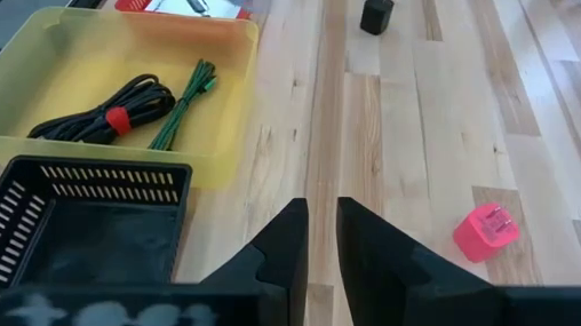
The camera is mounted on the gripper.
What is the true 3D distance from the surface at (61, 58) to the yellow bin at (4, 64) (millimeters)?

~76 millimeters

What is the true 3D distance from the surface at (181, 14) to the surface at (286, 40) (millimeters)?

~141 millimeters

What is the true 3D distance from the surface at (532, 84) to the surface at (550, 55) (millimeters)?

~71 millimeters

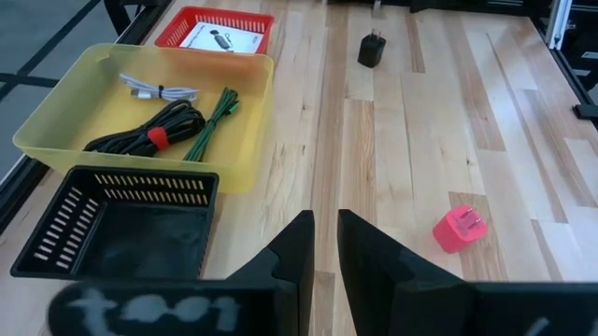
What is the true 3D distance from the surface at (387, 44) to the surface at (35, 217) (millimeters)?

~568 millimeters

What is the true 3D distance from the wooden counter at (421, 140) to the surface at (249, 67) (millimeters)?

~258 millimeters

What is the true 3D distance from the surface at (258, 200) to the small pink plastic cube at (457, 229) (millimeters)?

~213 millimeters

